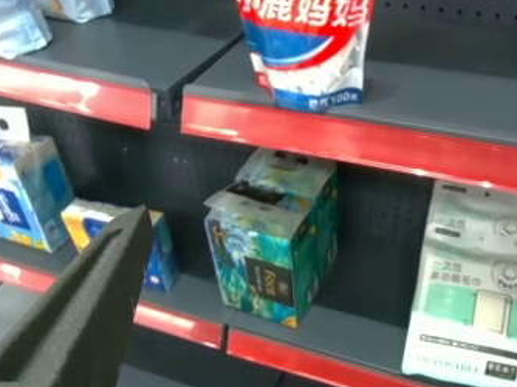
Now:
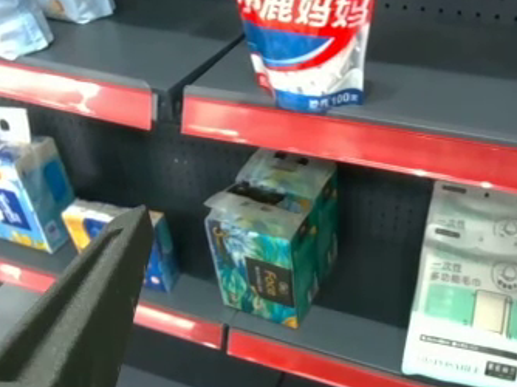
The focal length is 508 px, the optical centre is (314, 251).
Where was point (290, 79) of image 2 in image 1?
[289, 78]
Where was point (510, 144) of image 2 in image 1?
[510, 144]
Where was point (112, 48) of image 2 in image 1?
[111, 47]
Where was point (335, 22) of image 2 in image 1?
[334, 21]
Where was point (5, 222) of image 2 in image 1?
[4, 221]
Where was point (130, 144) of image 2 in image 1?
[130, 144]
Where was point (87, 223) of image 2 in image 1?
[86, 223]
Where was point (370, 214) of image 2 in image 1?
[370, 213]
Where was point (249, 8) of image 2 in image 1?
[249, 7]
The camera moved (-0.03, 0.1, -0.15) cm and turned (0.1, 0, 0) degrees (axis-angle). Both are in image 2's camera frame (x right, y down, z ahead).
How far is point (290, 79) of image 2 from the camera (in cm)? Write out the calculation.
In image 1: (289, 78)
Lens distortion: small
Without the rotation = (289, 78) rotated by (-0.1, 0, 0) degrees = (289, 79)
Disparity in x = 289 - 290 = -1 px, too small to triangulate
Depth by eye ~ 48.0 cm
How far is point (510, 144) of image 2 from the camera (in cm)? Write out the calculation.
In image 1: (510, 144)
Lens distortion: small
Without the rotation = (510, 144) rotated by (-0.1, 0, 0) degrees = (510, 145)
Disparity in y = 145 - 144 = 1 px, too small to triangulate
Depth by eye ~ 44.6 cm
